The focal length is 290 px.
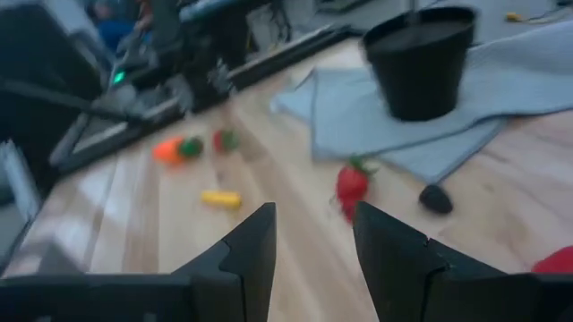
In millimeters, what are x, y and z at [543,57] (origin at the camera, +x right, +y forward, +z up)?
(292, 330, 120)

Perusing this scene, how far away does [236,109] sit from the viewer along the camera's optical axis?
1.901 feet

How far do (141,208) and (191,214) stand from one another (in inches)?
3.94

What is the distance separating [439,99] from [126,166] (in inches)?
20.63

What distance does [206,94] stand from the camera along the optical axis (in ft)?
2.088

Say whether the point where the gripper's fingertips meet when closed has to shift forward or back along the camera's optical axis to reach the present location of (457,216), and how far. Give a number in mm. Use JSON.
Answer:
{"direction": "forward", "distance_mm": 130}

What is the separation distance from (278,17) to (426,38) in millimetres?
1294

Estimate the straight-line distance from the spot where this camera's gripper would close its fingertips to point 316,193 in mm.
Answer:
209

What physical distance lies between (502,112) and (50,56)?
4405 mm

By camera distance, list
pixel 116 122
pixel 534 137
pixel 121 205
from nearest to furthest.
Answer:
pixel 534 137, pixel 121 205, pixel 116 122

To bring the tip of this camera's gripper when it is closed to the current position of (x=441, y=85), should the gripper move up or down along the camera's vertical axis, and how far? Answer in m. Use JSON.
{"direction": "up", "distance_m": 0.102}

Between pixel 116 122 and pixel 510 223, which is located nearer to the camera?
pixel 510 223

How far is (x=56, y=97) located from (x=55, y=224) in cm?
24.2

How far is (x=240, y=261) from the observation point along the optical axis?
6.3 cm

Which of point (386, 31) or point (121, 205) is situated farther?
point (121, 205)

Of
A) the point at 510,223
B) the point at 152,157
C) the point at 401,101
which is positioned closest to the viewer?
the point at 510,223

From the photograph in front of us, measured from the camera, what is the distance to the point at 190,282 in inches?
1.38

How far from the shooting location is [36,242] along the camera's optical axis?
272 millimetres

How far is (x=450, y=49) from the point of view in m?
0.282

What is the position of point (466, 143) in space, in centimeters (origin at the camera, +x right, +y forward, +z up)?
(18.3, 29.5, 1.9)

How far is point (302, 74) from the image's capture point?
60.4cm

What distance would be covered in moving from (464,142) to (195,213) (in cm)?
31.3

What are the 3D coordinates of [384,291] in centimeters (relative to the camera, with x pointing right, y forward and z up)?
(2.7, 7.9, -3.5)

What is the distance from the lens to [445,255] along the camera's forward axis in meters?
0.065

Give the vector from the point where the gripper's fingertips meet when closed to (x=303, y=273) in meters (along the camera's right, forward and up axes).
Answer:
(0.004, 0.137, -0.075)

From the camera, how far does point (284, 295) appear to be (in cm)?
23.6

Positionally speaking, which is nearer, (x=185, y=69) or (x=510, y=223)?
(x=510, y=223)
